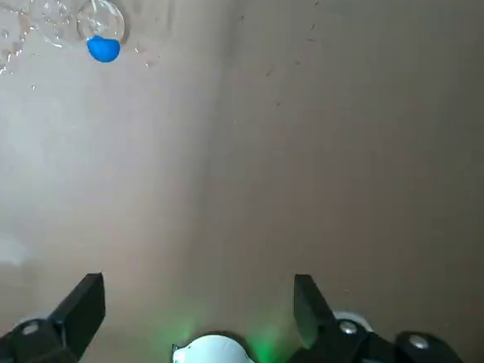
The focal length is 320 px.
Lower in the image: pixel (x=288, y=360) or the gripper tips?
pixel (x=288, y=360)
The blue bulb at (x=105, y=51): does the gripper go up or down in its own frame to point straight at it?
up
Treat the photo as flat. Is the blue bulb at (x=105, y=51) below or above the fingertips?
above
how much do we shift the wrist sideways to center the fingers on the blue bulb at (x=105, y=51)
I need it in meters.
0.122 m left
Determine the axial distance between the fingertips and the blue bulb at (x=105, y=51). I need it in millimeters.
225 mm
